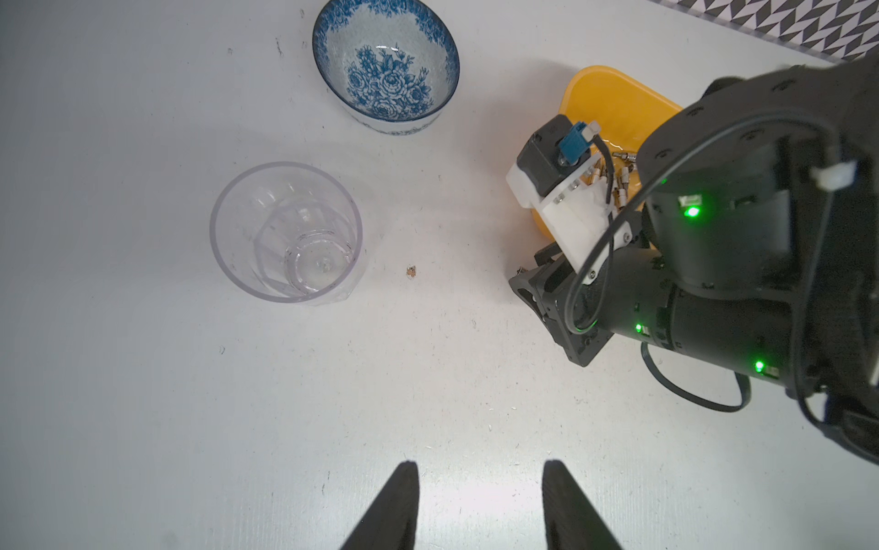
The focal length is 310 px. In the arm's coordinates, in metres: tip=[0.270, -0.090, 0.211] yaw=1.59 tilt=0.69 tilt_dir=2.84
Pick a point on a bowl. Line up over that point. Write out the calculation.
Bowl: at (385, 62)
Where the gripper would land: (401, 385)
Gap right in the image ≈ -0.025 m
Gap up in the image ≈ 0.286 m
Image right, in the arm's axes = (cos(yaw), sin(yaw)) = (cos(1.59), sin(1.59)) = (-0.019, 1.000)
Image up, in the arm's axes = (-sin(yaw), cos(yaw)) = (-1.000, -0.019)
Move = gap right * image right + gap up * image up = -0.025 * (-0.019, 1.000) + 0.286 * (-1.000, -0.019) = (-0.286, -0.030) m
Goal = tip + move = (0.270, -0.090) + (-0.286, -0.030) = (-0.016, -0.120) m
Length of the move = sqrt((-0.286)^2 + (-0.030)^2) = 0.288 m
Lined up already (within 0.02 m)? 0.288 >= 0.02, so no
